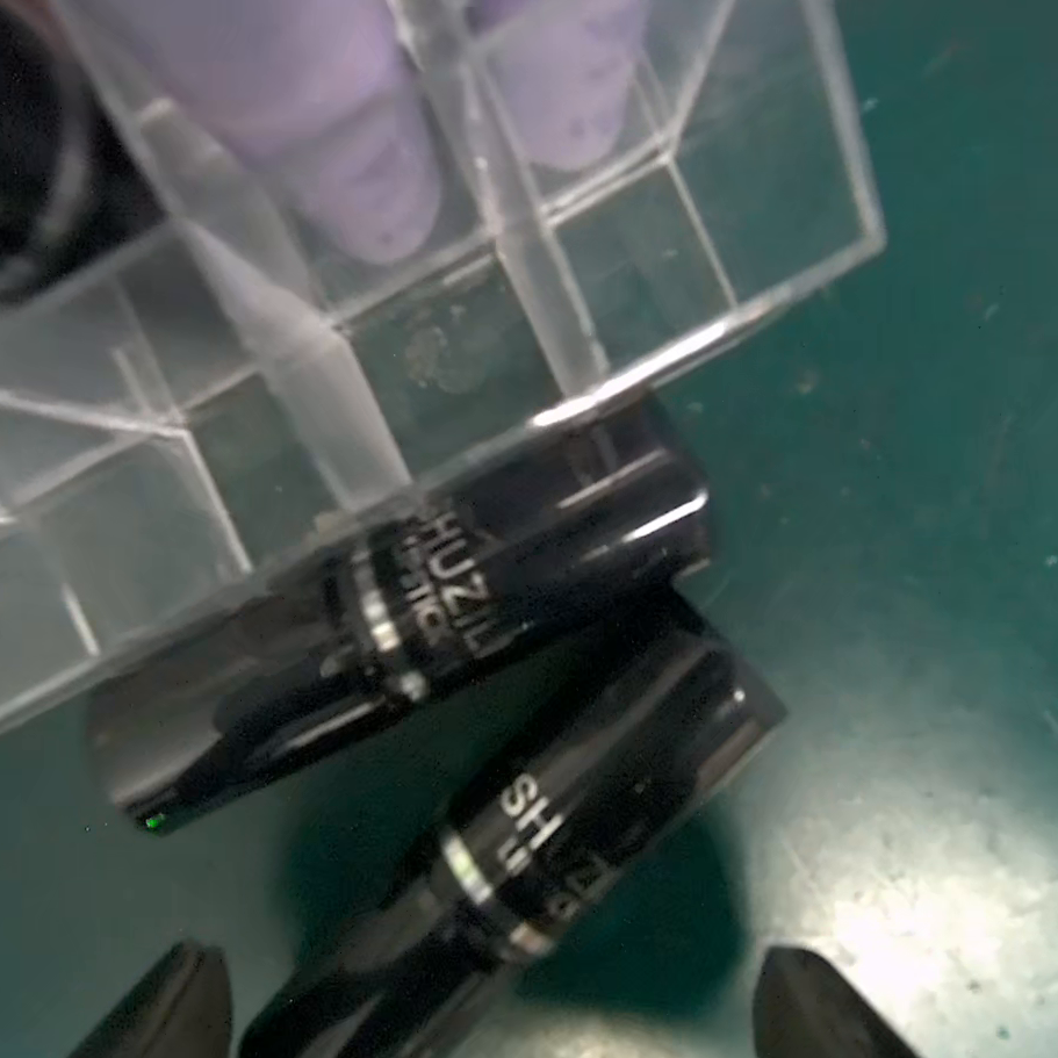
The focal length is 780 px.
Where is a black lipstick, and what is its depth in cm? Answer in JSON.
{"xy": [640, 740], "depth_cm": 8.8}
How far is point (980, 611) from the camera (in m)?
0.098
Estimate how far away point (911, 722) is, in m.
0.100
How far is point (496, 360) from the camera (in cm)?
9.9
